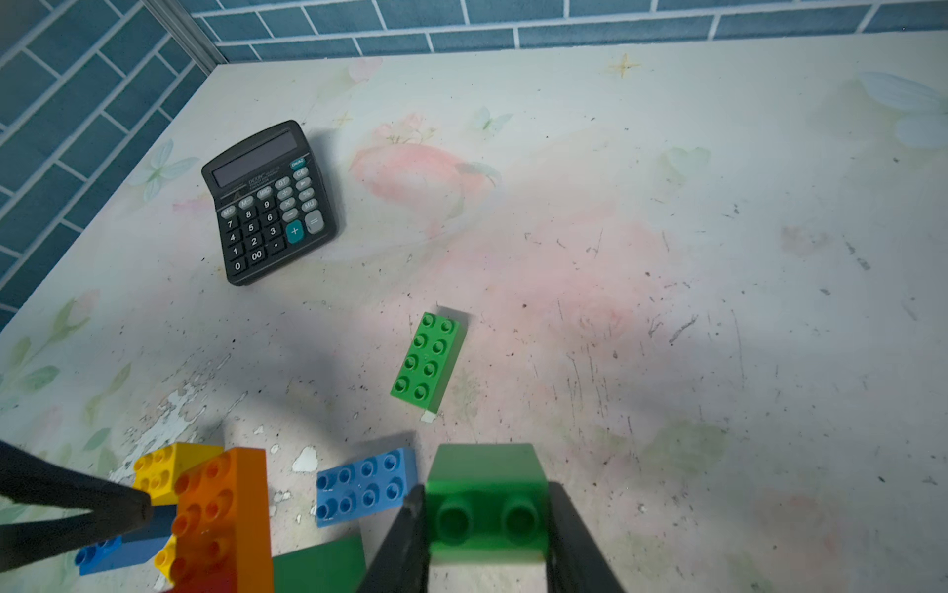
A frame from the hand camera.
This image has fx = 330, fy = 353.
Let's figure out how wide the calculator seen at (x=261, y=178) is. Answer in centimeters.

Roughly 12.6 cm

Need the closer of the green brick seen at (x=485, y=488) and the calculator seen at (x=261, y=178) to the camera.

The green brick

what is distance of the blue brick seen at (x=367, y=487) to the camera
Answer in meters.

Roughly 0.218 m

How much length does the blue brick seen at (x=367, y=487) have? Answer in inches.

Roughly 2.7 in

